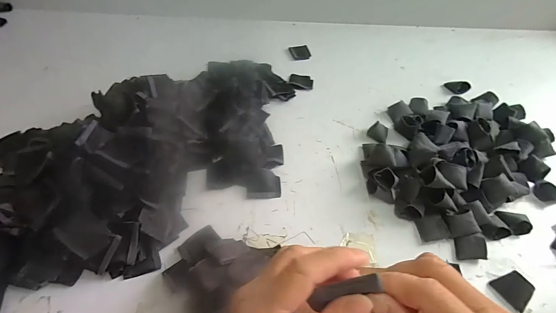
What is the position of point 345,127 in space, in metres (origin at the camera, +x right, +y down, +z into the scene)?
(0.133, -0.058, 0.572)

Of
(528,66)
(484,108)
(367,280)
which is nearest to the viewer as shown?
(367,280)

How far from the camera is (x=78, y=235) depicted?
0.357m

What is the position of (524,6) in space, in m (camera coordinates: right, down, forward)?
(0.879, -0.534, 1.034)

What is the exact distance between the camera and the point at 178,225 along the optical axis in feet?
1.379

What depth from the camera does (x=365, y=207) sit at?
0.463 meters

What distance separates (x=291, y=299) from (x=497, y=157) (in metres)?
0.471

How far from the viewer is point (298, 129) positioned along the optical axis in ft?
1.851

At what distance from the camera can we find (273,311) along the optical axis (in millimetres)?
146

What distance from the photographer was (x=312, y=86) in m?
0.647

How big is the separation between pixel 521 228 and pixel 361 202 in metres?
0.233

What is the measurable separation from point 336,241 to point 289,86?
0.356 metres

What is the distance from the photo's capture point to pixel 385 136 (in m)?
0.542

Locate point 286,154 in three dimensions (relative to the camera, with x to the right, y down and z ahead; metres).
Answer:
(0.016, -0.004, 0.521)

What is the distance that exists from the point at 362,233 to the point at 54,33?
3.006ft

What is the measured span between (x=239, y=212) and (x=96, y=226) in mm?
189

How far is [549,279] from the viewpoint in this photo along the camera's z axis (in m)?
0.401

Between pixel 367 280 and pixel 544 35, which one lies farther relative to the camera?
pixel 544 35

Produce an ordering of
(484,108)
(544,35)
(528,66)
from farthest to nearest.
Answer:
(544,35), (528,66), (484,108)

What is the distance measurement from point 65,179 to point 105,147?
6.3 centimetres

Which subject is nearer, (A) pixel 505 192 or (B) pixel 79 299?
(B) pixel 79 299

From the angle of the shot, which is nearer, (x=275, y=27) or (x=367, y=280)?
(x=367, y=280)

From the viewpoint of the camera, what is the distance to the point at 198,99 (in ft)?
1.700
